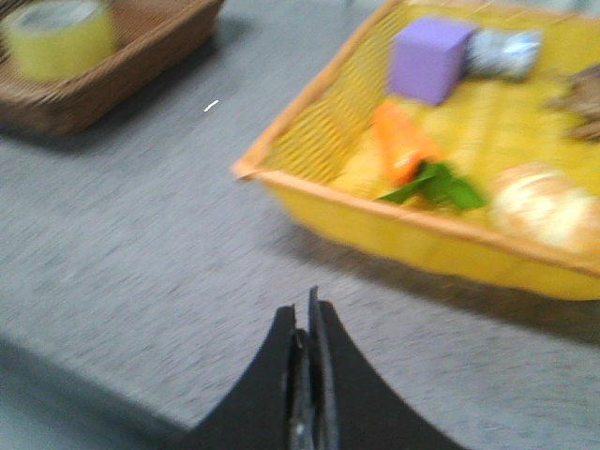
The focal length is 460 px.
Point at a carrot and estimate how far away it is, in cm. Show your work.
Position in the image: (405, 144)
Edge pixels: (382, 159), (416, 126)
Size in pixels = sqrt((416 - 382)^2 + (159 - 126)^2) = 47 px
Actual size: about 4.0 cm
Distance = focal length * actual size / size in pixels = 460 * 4.0 / 47 = 39.1 cm
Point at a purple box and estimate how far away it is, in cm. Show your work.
Position in the image: (427, 49)
Edge pixels: (392, 45), (461, 66)
Size in pixels = sqrt((461 - 392)^2 + (66 - 45)^2) = 72 px
Actual size: about 7.6 cm
Distance = focal length * actual size / size in pixels = 460 * 7.6 / 72 = 48.6 cm
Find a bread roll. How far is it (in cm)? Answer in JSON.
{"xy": [538, 205], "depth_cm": 29.5}
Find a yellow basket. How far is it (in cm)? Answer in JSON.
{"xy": [494, 126], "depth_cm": 46.0}
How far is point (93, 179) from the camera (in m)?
0.417
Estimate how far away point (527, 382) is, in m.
0.274
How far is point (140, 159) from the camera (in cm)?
43.8
